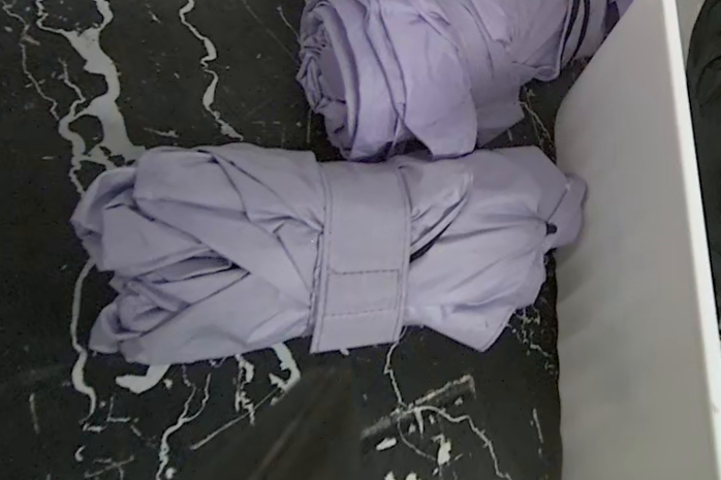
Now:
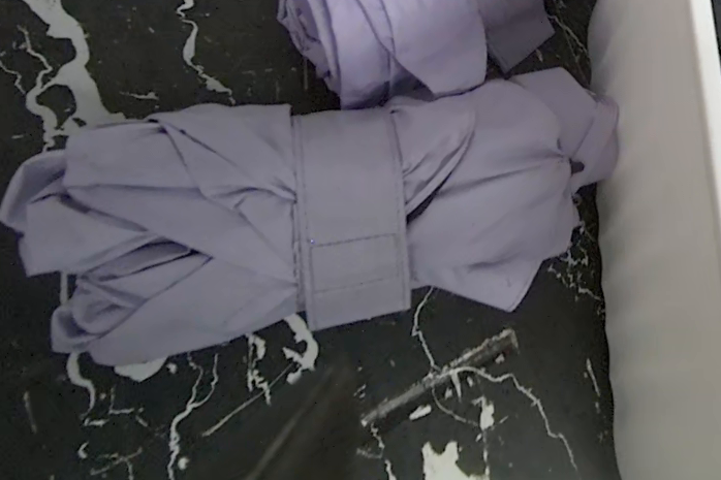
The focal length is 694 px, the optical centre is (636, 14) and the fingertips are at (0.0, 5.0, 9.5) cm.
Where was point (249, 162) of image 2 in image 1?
[288, 194]
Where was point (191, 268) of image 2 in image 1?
[230, 281]
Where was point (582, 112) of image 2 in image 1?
[557, 184]
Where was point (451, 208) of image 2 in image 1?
[447, 253]
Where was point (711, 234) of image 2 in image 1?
[678, 276]
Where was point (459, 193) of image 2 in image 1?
[454, 241]
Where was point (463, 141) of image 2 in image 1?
[462, 197]
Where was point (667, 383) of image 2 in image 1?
[630, 419]
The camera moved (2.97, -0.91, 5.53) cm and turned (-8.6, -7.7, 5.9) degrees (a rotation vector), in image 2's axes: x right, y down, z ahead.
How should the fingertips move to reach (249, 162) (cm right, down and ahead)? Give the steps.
Match in image 1: (288, 194)
Lens distortion: small
Without the rotation = (288, 194) rotated by (8.6, 7.7, -5.9) degrees = (419, 107)
Disparity in x = 419 − 249 = 170 px
Pixels from centre = 419 − 636 = -217 px
Depth = (focal length × move right − pixels from centre × move ahead) ÷ disparity = (694 × 2.97 − (-217) × 5.53) ÷ 170 = (2061.18 − (-1200.01)) ÷ 170 = 3261.19 ÷ 170 = 19.2 cm
Right of the camera ≈ -10.7 cm
Down from the camera ≈ 3.8 cm
Offset = (right, down, depth) − fingertips = (-10.7, 3.8, 19.2) − (0.0, 5.0, 9.5) = (-10.7, -1.2, 9.7) cm
Between the fingers? no
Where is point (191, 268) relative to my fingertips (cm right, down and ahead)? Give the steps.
Match in image 1: (230, 281)
Lens distortion: small
Without the rotation = (230, 281) rotated by (8.6, 7.7, -5.9) degrees = (382, 186)
Disparity in x = 382 − 191 = 191 px
Pixels from centre = 382 − 636 = -254 px
Depth = (focal length × move right − pixels from centre × move ahead) ÷ disparity = (694 × 2.97 − (-254) × 5.53) ÷ 191 = (2061.18 − (-1404.62)) ÷ 191 = 3465.8 ÷ 191 = 18.1 cm
Right of the camera ≈ -11.6 cm
Down from the camera ≈ 6.2 cm
Offset = (right, down, depth) − fingertips = (-11.6, 6.2, 18.1) − (0.0, 5.0, 9.5) = (-11.6, 1.2, 8.6) cm
Between the fingers? no
